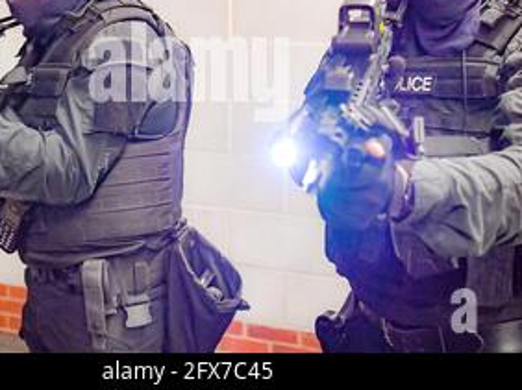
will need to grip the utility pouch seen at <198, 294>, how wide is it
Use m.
0.17 m.

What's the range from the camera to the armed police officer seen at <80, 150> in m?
2.44 m.

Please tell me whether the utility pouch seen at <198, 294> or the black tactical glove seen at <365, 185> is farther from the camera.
The utility pouch.

